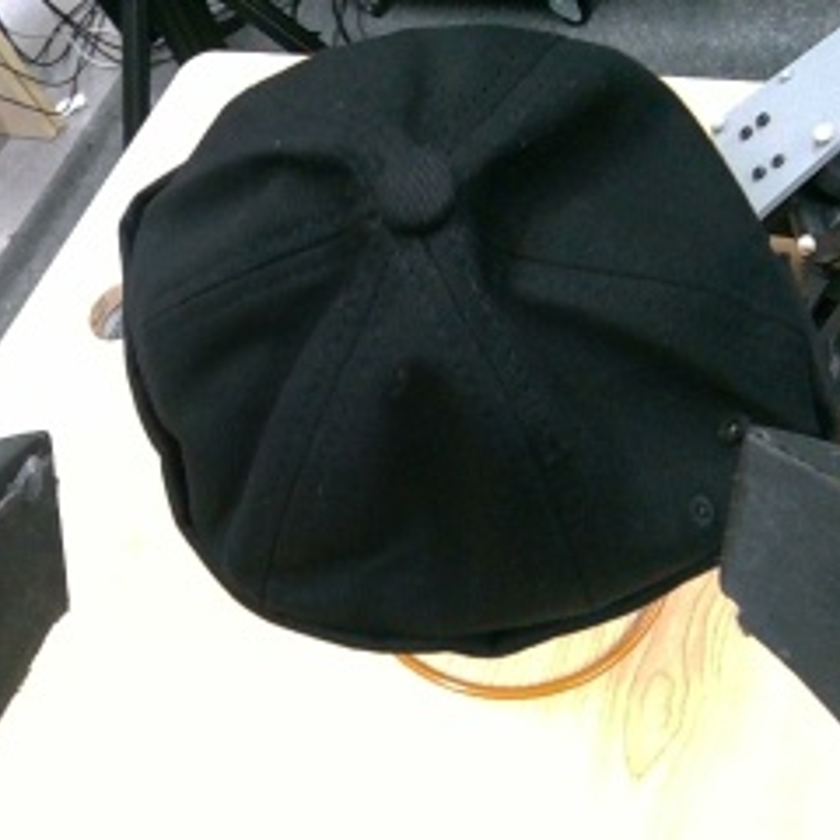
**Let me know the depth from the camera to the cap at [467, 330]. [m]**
0.157m

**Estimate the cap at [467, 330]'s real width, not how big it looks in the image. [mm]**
165mm

